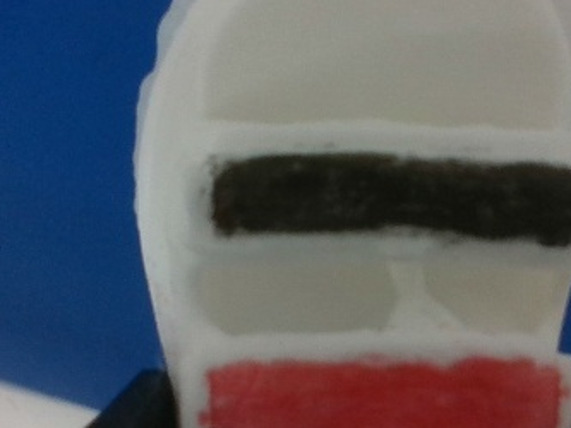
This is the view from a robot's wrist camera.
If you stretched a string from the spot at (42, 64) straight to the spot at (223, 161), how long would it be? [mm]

91mm

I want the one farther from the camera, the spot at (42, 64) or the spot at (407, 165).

The spot at (42, 64)

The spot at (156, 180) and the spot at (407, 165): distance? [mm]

36mm

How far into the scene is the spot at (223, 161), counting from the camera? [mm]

84mm

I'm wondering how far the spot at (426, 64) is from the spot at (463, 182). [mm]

16mm

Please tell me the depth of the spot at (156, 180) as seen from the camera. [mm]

102mm

